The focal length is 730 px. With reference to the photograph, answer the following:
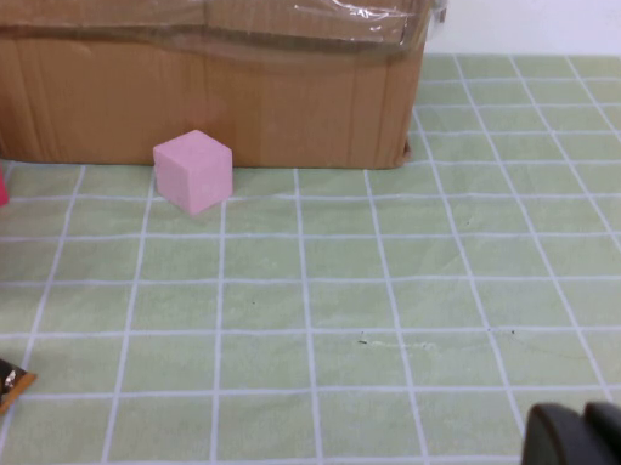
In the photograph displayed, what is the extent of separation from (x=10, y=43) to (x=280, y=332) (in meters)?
0.214

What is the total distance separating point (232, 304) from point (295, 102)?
13.0 centimetres

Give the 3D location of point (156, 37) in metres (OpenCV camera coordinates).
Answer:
(-0.083, -0.105, 0.394)

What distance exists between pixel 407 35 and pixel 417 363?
17.3 centimetres

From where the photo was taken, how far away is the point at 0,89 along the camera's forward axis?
41.2cm

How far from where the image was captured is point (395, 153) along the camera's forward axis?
459 millimetres

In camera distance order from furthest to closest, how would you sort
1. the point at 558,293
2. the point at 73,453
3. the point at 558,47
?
the point at 558,47 > the point at 558,293 > the point at 73,453

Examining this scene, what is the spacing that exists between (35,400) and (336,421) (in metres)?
0.132

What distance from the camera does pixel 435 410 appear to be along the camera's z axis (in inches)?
12.96

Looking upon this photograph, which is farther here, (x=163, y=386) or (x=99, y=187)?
(x=99, y=187)

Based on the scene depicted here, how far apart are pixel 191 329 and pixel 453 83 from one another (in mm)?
306

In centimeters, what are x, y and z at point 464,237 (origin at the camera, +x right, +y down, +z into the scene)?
(8.8, 0.3, 42.3)

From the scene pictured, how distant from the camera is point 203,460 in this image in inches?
11.89

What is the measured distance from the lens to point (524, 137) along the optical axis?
20.02 inches

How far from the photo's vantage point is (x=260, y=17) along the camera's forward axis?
1.268 feet

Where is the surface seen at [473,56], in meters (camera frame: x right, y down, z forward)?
(0.128, -0.139, 0.591)

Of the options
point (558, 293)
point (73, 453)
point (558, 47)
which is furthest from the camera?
point (558, 47)

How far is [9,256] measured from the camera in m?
0.384

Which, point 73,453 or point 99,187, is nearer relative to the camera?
point 73,453

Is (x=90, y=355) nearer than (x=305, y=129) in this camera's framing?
Yes

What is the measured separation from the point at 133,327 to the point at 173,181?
9.9 centimetres

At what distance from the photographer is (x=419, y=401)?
33.3 cm

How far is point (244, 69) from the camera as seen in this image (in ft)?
1.346
